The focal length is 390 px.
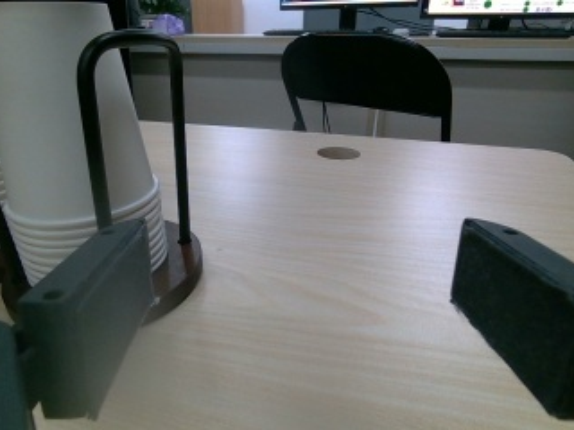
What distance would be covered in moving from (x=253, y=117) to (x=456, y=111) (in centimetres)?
78.1

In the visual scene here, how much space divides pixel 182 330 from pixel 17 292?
0.090 meters

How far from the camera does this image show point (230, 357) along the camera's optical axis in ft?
0.575

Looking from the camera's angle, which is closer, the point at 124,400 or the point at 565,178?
the point at 124,400

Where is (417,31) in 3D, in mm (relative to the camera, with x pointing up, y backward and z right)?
(764, -1638, 539)

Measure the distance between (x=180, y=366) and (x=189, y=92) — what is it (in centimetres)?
164.2

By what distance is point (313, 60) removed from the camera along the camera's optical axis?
0.961 metres

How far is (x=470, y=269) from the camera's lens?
9.5 centimetres

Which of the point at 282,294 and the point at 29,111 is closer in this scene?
the point at 29,111

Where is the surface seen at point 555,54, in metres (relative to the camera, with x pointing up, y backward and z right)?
(0.526, -1.309, 0.876)

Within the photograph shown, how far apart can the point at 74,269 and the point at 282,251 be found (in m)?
0.191

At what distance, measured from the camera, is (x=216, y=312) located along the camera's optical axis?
0.202 m

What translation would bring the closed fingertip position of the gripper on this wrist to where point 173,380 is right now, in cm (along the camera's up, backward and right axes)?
(-6.4, -5.0, -5.2)

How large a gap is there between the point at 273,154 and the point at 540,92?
1335 millimetres

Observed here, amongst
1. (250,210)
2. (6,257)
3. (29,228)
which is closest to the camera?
(29,228)

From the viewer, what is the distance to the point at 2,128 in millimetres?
160

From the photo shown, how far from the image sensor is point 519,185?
37.1 centimetres

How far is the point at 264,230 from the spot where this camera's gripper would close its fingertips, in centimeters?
17.3

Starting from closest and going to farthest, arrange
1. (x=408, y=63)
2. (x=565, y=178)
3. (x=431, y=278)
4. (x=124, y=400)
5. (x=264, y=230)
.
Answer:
1. (x=124, y=400)
2. (x=431, y=278)
3. (x=264, y=230)
4. (x=565, y=178)
5. (x=408, y=63)

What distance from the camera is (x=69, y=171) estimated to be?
166 mm

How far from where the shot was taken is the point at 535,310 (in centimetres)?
7.6

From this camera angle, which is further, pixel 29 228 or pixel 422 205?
pixel 422 205

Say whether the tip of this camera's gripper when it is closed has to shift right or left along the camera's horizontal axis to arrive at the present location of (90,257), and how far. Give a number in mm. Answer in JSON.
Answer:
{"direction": "left", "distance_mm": 42}

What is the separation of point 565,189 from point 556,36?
1.322 m

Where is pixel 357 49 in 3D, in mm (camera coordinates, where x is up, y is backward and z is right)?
(371, -876, 157)

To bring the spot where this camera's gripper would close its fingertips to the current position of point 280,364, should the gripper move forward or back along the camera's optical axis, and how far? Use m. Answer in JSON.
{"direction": "forward", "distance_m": 0.060}

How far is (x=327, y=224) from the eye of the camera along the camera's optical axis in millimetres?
294
